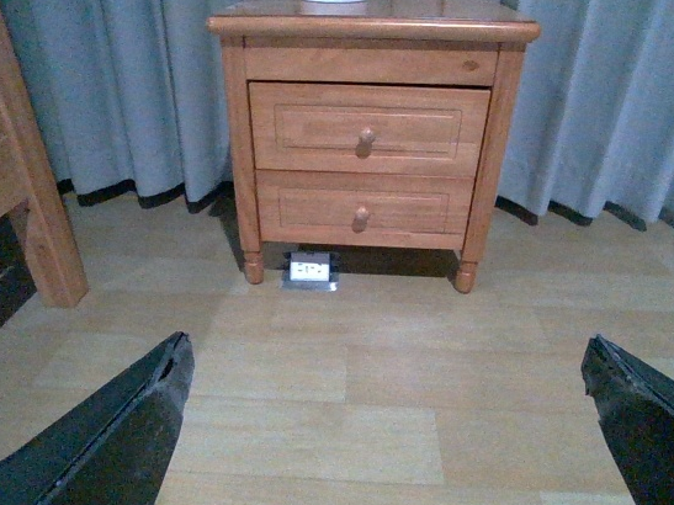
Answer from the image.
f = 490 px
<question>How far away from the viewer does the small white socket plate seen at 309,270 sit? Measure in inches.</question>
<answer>About 38.8 inches from the camera.</answer>
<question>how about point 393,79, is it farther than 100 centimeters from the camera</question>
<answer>no</answer>
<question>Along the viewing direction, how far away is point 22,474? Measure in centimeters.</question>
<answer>The depth is 6.4 centimeters.</answer>
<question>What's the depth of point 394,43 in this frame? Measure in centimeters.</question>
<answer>72.1 centimeters.</answer>
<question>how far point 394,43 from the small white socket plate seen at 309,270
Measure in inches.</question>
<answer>They're about 17.9 inches apart.</answer>
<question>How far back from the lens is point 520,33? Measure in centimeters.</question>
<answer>It's 69.2 centimeters away.</answer>
